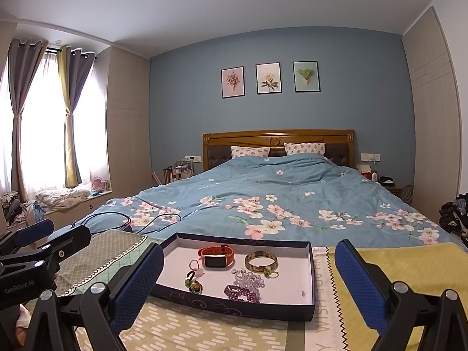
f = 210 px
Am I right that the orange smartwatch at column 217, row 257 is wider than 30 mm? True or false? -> true
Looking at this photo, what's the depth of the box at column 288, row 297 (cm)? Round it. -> 29 cm
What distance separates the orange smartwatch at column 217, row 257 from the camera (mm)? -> 372 mm
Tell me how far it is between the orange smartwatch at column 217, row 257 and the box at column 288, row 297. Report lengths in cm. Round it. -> 15 cm
